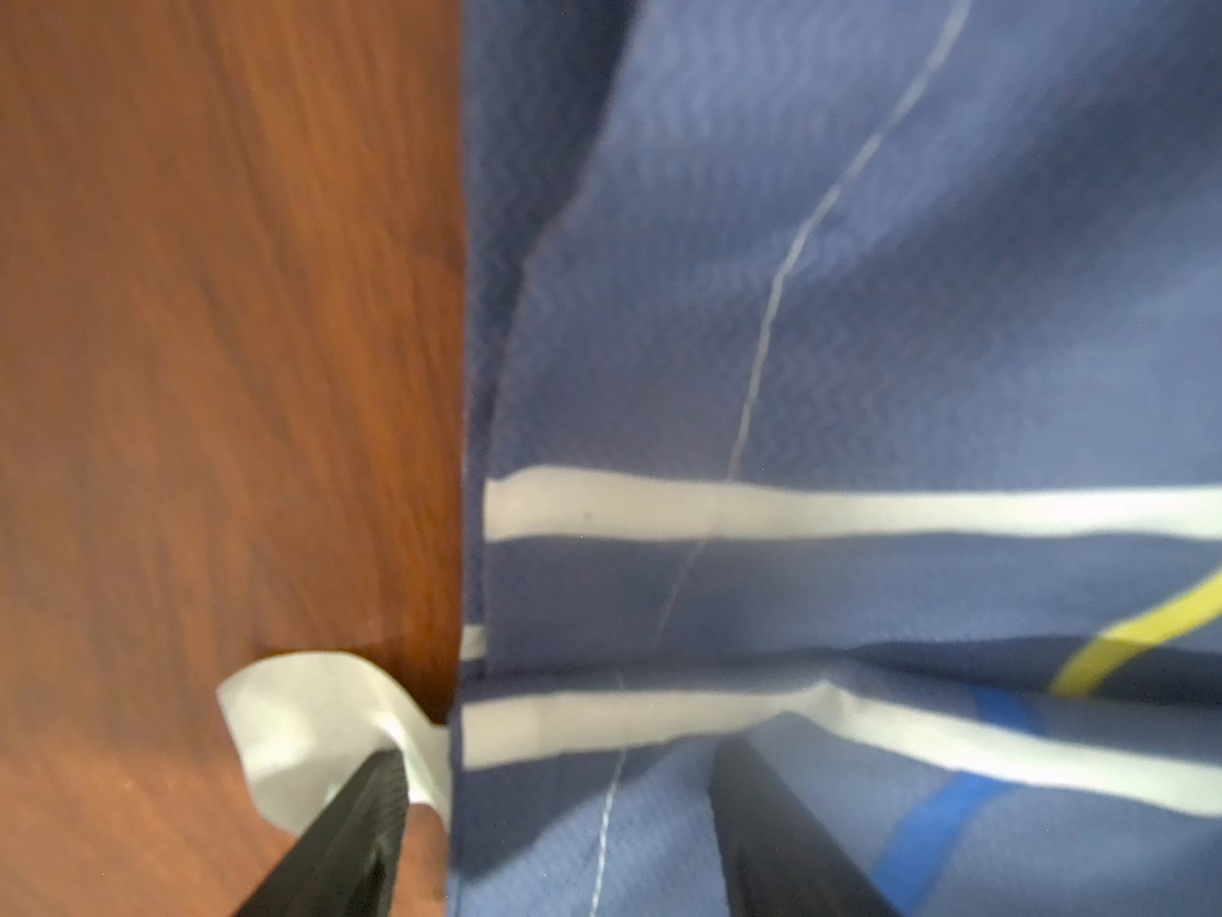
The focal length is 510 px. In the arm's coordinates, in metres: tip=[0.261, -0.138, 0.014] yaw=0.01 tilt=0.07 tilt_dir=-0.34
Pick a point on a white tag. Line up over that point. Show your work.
White tag: at (302, 714)
Going straight down, the gripper lands at: (568, 750)
Error right in the picture ≈ -0.046 m
Error up in the picture ≈ 0.012 m
Picture right, in the arm's axes = (cos(yaw), sin(yaw)) = (cos(0.01), sin(0.01)) = (1.000, 0.010)
Picture up, in the arm's axes = (-sin(yaw), cos(yaw)) = (-0.010, 1.000)
Move = error right * picture right + error up * picture up = -0.046 * (1.000, 0.010) + 0.012 * (-0.010, 1.000) = (-0.046, 0.012) m
Goal = tip + move = (0.261, -0.138) + (-0.046, 0.012) = (0.215, -0.126) m
Distance to move = sqrt((-0.046)^2 + 0.012^2) = 0.048 m
Lined up before the move (within 0.02 m)? 0.048 >= 0.02, so no
